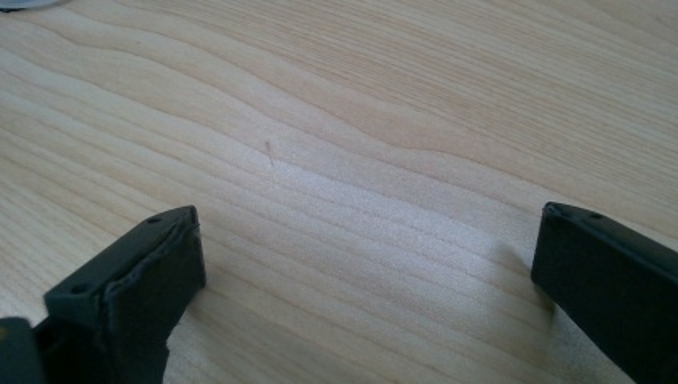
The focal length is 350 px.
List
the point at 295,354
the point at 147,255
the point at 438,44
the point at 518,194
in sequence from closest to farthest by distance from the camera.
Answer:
the point at 147,255
the point at 295,354
the point at 518,194
the point at 438,44

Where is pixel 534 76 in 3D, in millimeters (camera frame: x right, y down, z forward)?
(77, -45, 135)

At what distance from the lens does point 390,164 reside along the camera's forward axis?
0.387 feet

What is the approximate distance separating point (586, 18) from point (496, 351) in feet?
0.477

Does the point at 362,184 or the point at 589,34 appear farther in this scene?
the point at 589,34

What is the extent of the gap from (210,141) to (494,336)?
10.8 cm

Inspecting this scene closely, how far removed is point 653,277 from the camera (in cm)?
5.8

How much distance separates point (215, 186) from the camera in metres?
0.114

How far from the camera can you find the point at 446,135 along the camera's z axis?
12.3cm

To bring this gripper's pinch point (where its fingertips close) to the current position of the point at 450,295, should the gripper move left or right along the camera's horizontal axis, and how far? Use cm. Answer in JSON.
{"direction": "right", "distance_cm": 2.3}

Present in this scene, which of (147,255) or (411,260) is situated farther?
(411,260)

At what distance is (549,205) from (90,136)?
146mm

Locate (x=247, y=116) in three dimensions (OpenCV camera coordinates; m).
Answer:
(-0.033, -0.028, 0.127)

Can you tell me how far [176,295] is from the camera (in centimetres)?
7.2

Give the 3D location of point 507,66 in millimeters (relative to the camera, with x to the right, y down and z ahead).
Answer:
(67, -50, 137)

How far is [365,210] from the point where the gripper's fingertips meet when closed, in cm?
0.2

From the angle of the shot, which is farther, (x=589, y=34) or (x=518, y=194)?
(x=589, y=34)

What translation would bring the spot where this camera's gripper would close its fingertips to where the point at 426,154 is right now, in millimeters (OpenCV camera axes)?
(21, -19, 7)

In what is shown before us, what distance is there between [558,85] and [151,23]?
168mm

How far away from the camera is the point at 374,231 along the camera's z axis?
0.353 feet

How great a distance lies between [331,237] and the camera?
4.21 inches

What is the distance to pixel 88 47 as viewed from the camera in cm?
14.1

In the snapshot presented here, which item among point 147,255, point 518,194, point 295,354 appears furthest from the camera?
point 518,194

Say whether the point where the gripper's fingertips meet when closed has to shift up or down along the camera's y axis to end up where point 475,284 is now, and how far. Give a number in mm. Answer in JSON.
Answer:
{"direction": "down", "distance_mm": 20}

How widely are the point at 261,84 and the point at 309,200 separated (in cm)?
5.3

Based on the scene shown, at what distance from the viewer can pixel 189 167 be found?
11.8 cm

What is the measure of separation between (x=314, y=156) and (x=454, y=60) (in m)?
0.071
